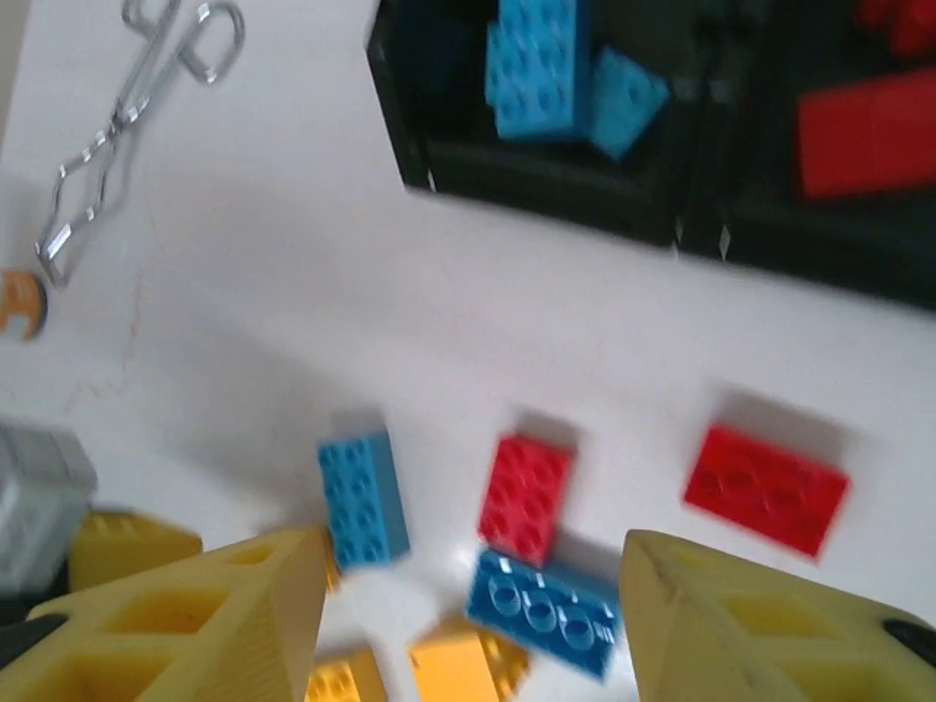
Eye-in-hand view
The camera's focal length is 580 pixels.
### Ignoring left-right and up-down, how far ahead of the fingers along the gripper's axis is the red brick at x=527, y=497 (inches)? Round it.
5 inches.

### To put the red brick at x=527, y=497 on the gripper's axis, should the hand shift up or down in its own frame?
Down.

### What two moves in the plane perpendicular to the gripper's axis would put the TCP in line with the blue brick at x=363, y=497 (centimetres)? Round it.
5 centimetres to the left, 12 centimetres down.

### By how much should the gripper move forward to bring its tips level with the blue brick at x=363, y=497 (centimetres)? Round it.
15 centimetres.

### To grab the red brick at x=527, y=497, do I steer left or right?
Right.

